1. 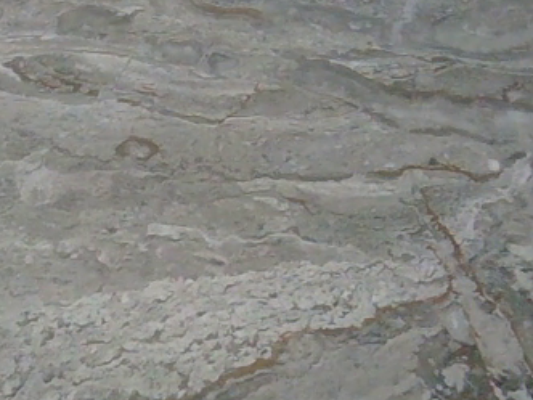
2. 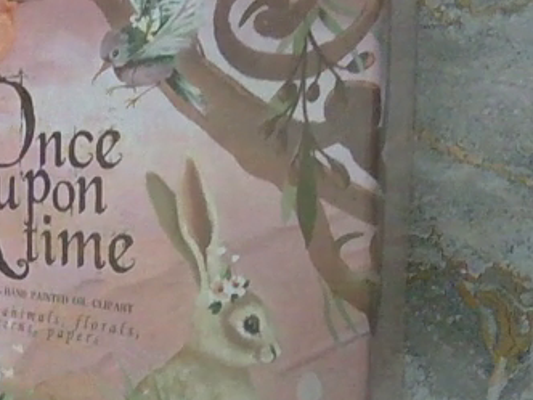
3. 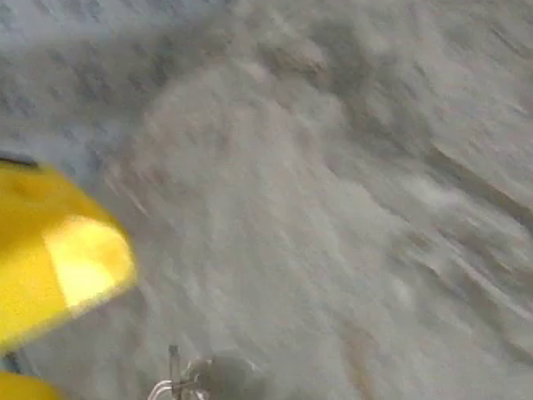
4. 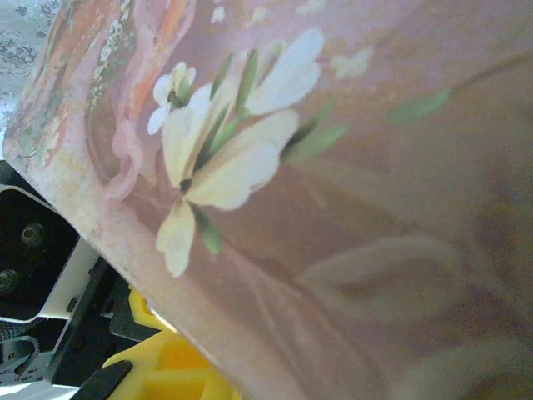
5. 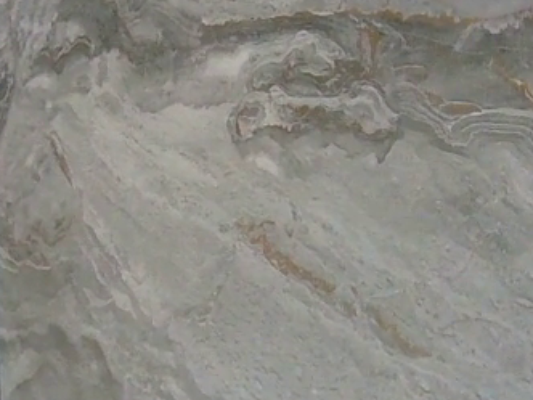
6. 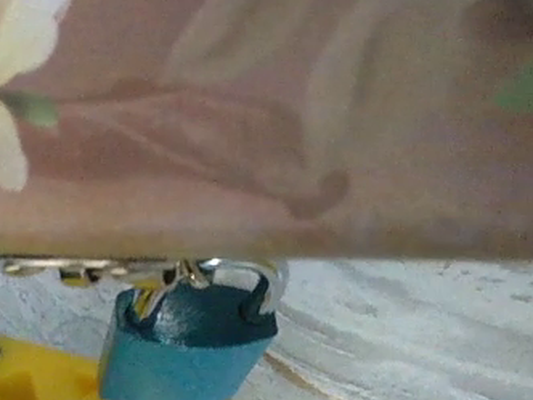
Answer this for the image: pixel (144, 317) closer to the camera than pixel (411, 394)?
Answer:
yes
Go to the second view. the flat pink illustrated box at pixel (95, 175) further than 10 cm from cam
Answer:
yes
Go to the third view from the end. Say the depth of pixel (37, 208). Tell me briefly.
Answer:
Close to 11.9 cm.
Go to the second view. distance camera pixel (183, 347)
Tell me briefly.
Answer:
Somewhere near 16.0 cm.
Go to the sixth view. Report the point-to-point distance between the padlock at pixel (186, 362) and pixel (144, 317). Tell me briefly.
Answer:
1.0 cm
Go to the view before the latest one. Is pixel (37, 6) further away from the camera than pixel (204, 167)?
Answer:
yes
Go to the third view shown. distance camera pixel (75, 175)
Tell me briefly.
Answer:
Roughly 66.4 cm from the viewpoint.
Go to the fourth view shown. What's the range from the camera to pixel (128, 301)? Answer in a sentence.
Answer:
Pixel (128, 301) sits about 13.3 cm away.
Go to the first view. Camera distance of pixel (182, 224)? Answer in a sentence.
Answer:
The depth is 19.5 cm.
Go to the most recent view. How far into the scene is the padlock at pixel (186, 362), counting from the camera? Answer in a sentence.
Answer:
It's about 9.7 cm away.
